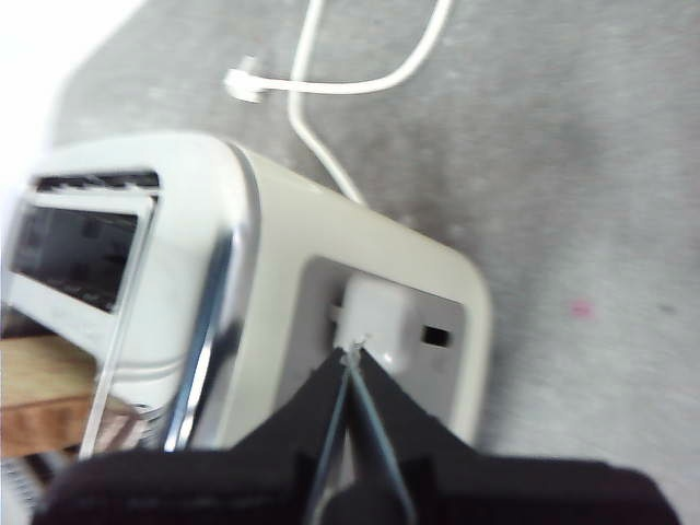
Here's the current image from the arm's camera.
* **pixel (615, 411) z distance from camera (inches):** 9
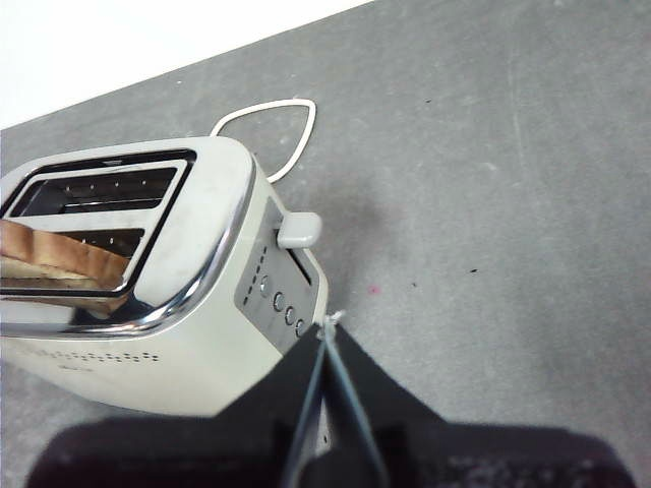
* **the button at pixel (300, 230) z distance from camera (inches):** 12
